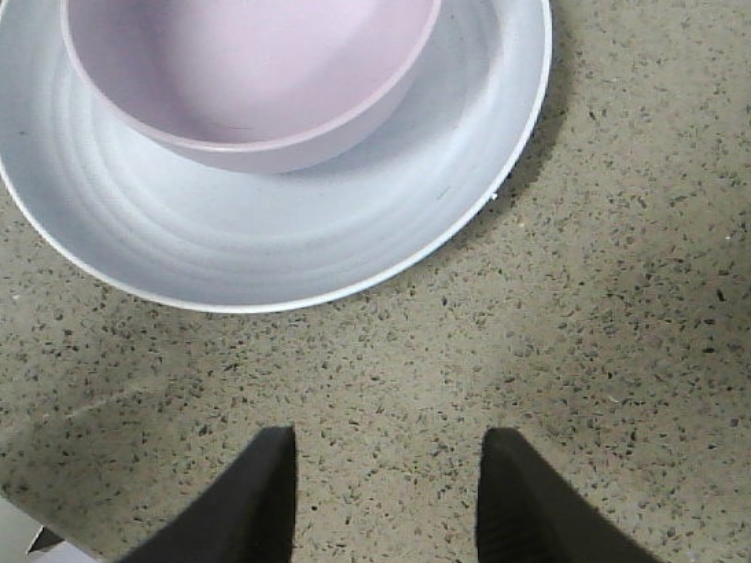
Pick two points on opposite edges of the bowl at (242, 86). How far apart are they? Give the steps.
Physical size ≈ 10.2 cm
Edge pixels: (91, 86), (409, 86)
Size in the image = 409 − 91 = 318 px
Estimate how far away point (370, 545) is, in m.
0.231
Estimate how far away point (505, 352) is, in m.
0.248
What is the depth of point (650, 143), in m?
0.271
